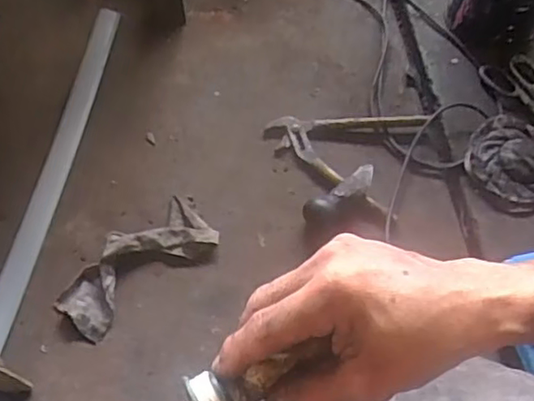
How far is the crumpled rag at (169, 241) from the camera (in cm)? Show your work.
Endpoints: (55, 310), (194, 204)
Physical size ≈ 23.0 cm
Size in pixels = sqrt((194 - 55)^2 + (310 - 204)^2) = 175 px
Focal length ≈ 620 px
Distance from the camera = focal length * physical size / size in pixels = 620 * 23.0 / 175 = 81.5 cm
